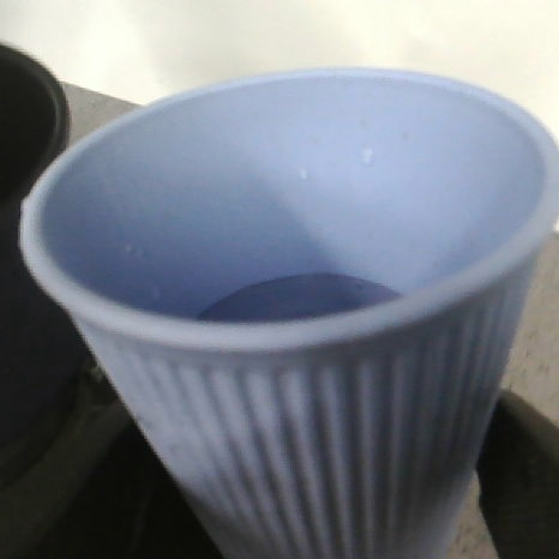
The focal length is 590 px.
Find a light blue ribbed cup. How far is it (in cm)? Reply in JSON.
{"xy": [318, 438], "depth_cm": 7.3}
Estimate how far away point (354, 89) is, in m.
0.12
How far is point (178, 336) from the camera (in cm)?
6.4
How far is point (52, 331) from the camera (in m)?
0.21
